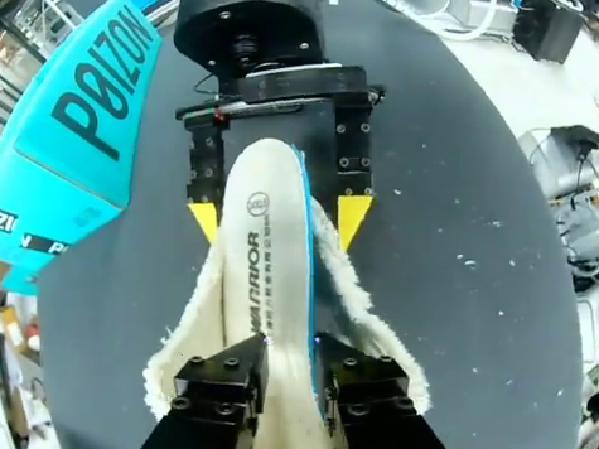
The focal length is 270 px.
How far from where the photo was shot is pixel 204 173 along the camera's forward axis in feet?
0.53

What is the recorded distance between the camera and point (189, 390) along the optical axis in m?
0.07

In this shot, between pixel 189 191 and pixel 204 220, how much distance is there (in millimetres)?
23

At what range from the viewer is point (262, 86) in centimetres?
13.7

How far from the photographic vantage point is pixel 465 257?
0.523ft

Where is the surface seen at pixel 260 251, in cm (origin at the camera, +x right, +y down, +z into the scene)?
(-1.8, 1.3, 12.3)

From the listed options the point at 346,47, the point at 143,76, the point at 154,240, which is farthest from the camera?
the point at 143,76

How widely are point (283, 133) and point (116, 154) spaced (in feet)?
0.62

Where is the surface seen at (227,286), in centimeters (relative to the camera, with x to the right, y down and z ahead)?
(-3.6, 3.1, 12.6)

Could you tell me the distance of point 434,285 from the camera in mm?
159

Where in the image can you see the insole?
(265,261)

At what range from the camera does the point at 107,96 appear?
231 mm

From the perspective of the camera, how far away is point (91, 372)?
196 millimetres

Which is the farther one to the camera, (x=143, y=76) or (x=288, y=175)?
(x=143, y=76)

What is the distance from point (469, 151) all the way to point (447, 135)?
0.02 m

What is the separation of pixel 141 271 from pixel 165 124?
175mm

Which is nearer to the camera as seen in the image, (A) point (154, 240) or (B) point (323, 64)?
(B) point (323, 64)

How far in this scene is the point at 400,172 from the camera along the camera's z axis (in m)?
0.19
